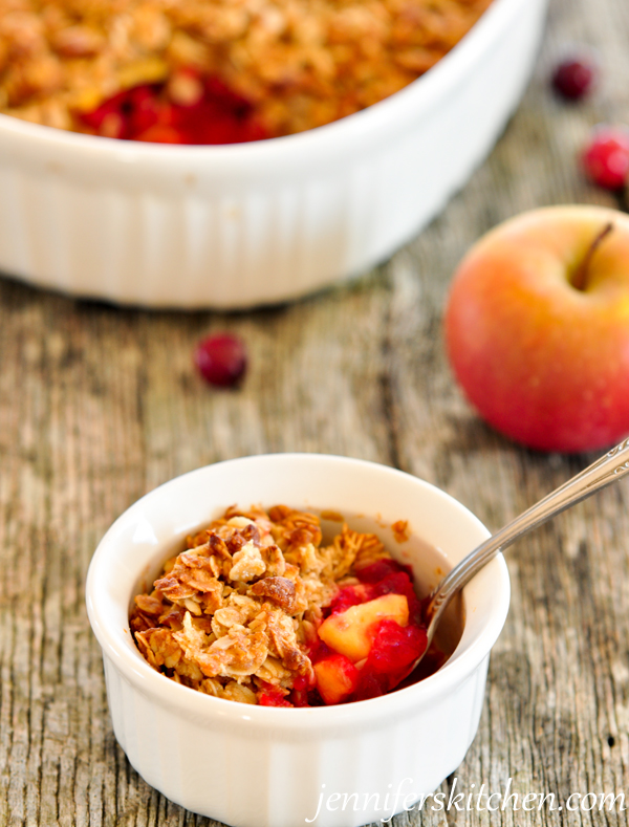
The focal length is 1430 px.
Quick one: the ramekin rim seen at (290, 716) or the cooked apple chunk seen at (361, 625), which is bigger?
A. the cooked apple chunk
B. the ramekin rim
Answer: B.
Does the red cranberry seen at (221, 358) measure less than 28 mm from side to side?
A. Yes
B. No
Answer: A.
What's the depth to the red cranberry seen at (221, 358)?
A. 846 mm
B. 421 mm
Answer: B.
Ranking the apple stem seen at (587, 259) and the cooked apple chunk seen at (361, 625) by distance from the camera, which comes out farther?
A. the cooked apple chunk
B. the apple stem
Answer: B.
